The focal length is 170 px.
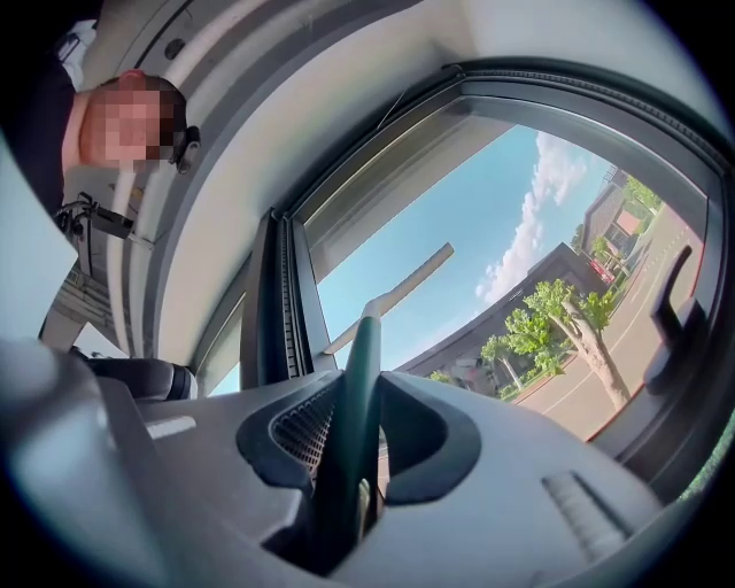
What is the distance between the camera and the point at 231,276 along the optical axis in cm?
69.1

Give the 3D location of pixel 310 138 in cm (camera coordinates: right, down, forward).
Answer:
(-16.8, -48.1, 43.6)

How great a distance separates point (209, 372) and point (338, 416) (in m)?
1.78

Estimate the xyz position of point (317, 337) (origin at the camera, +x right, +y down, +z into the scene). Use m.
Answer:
(-0.075, 0.076, 0.273)

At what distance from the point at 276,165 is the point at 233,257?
16.44 inches

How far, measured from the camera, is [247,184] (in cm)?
46.6

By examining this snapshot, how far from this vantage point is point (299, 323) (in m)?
0.27

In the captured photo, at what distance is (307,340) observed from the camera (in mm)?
252

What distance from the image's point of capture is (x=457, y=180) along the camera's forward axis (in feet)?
1.54

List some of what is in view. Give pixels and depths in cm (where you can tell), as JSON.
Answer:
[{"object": "green handle", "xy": [358, 401], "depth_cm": 8.6}, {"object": "pale blade", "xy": [396, 288]}]

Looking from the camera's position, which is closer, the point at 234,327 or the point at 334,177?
the point at 334,177

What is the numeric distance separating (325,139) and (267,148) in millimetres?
188

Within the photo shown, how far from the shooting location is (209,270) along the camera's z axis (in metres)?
0.62

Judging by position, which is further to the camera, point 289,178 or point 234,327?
point 234,327

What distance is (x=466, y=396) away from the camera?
0.06m

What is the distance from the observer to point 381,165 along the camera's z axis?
50.6 centimetres

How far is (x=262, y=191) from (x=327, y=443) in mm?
687

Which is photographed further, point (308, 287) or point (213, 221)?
point (213, 221)
